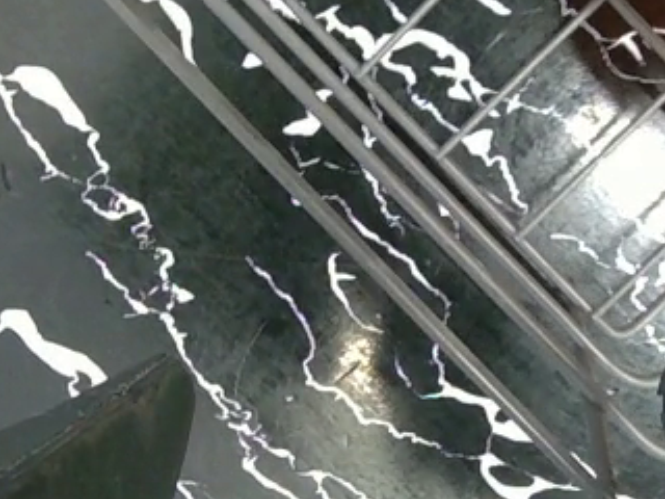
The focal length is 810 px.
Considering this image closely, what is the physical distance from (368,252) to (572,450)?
87 mm

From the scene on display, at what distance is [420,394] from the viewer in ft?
0.801

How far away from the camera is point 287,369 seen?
249mm

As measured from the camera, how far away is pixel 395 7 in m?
0.236

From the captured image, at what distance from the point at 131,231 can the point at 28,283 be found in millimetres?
36

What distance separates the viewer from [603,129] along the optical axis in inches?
9.06

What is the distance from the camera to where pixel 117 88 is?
0.249m

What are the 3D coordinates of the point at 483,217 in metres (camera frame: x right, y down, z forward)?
(0.045, -0.009, 0.237)

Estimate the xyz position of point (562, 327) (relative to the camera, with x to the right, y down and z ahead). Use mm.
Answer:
(69, 23, 237)

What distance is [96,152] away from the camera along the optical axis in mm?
252

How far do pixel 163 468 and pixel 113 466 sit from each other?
0.024 m

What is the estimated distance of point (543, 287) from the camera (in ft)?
0.777

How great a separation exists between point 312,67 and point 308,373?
0.091 meters

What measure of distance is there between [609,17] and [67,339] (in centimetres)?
18.8

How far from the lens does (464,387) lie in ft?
0.795

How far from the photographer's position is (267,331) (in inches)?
9.81

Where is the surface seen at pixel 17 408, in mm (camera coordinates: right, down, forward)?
(-96, 49, 262)
